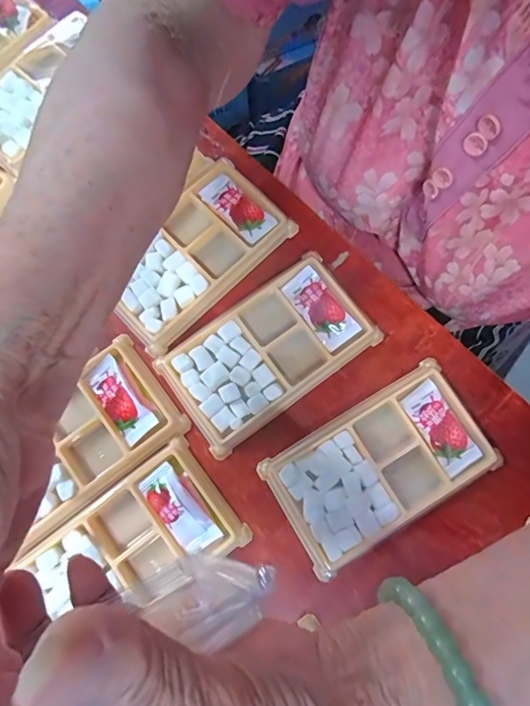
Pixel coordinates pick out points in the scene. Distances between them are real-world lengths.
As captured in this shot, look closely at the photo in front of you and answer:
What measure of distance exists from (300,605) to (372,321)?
0.19m

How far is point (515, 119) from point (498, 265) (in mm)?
97

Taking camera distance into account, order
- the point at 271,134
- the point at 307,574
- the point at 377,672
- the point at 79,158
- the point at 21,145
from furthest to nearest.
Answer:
the point at 271,134, the point at 21,145, the point at 307,574, the point at 79,158, the point at 377,672

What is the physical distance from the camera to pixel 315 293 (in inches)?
11.75

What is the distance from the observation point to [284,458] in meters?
0.28

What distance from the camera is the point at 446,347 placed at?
11.91 inches

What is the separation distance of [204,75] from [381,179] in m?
0.14

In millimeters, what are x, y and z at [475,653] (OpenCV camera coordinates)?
(73, 104, 151)

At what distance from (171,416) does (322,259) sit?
15.3 cm

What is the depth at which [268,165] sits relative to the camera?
48.7cm

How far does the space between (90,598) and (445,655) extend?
134 millimetres

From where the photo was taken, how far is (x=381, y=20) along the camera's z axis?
0.769 feet

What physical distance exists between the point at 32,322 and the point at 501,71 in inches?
9.67

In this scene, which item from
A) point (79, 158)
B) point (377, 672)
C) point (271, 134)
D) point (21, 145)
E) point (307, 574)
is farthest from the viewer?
point (271, 134)

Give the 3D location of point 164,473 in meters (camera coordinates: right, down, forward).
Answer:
(-0.063, 0.075, 0.273)

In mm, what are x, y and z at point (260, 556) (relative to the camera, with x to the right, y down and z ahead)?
(-3, 129, 277)

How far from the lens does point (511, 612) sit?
0.531ft

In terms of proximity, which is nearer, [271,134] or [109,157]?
[109,157]

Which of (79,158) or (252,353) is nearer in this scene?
(79,158)

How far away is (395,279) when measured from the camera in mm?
397

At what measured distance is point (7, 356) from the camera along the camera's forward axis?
136mm

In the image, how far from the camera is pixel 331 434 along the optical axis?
281mm

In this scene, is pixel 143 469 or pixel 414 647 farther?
pixel 143 469
